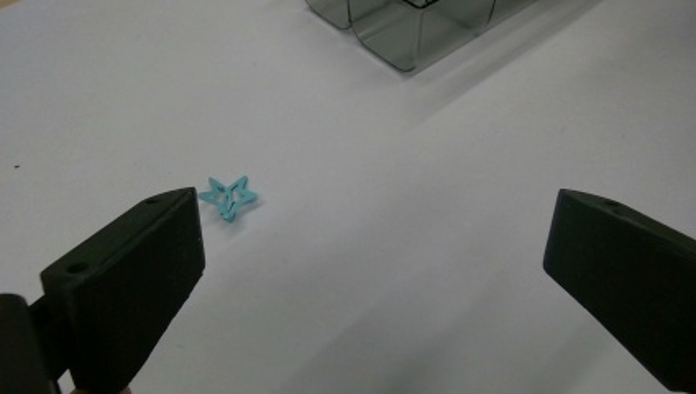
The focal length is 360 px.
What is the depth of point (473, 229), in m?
0.16
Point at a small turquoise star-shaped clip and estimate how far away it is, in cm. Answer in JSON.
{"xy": [219, 197], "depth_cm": 17.7}
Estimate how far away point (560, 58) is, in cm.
21.1
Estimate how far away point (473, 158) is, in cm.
17.8
